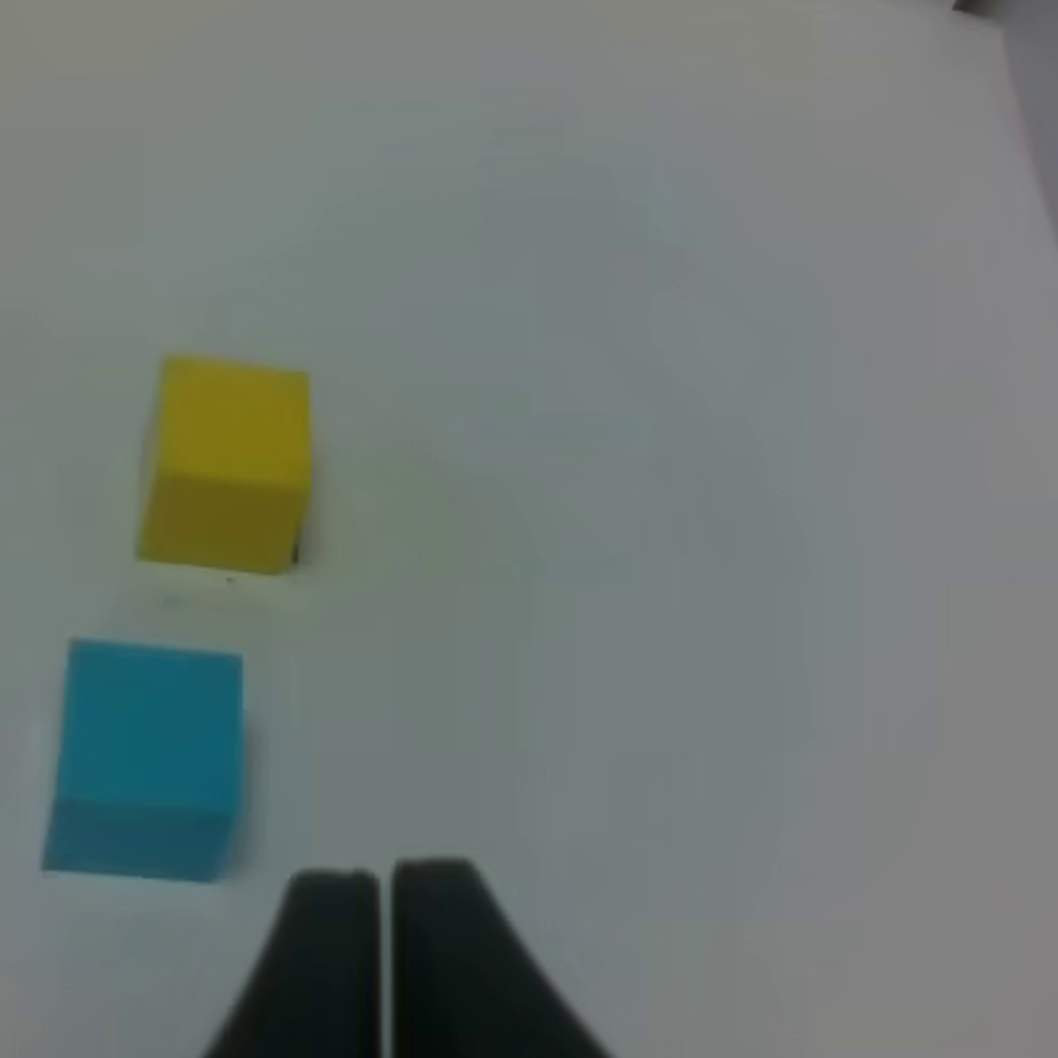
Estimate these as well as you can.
<question>Which thirds line could the blue cube seen at (149, 740) reach without crossing the centre of the frame: left or right?</question>
<answer>Left.</answer>
<question>Would a small pan to the left move the blue cube seen at (149, 740) closer to the edge of the picture?</question>
<answer>No.</answer>
